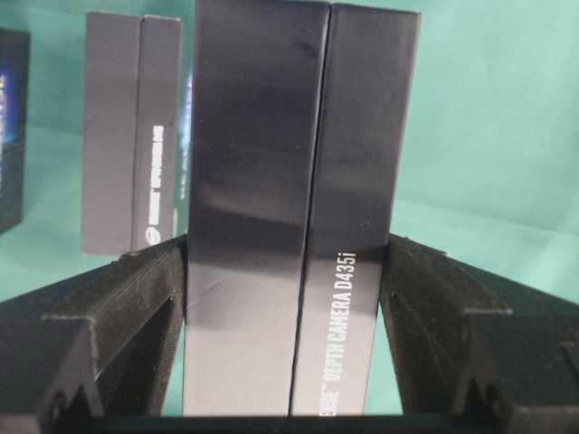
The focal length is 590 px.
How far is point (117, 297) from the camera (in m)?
0.104
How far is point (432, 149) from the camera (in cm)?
43.7
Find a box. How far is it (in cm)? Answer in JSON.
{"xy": [14, 42], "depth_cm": 40.8}
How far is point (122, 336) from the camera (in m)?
0.106
